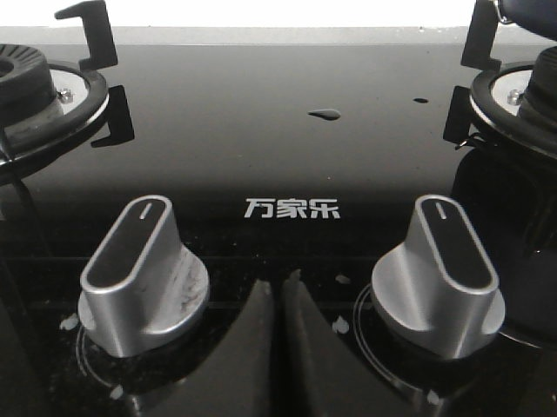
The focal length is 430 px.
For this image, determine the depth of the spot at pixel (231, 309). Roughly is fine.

16cm

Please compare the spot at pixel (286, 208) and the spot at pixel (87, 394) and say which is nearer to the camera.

the spot at pixel (87, 394)

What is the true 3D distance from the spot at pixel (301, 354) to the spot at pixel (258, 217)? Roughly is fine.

13cm

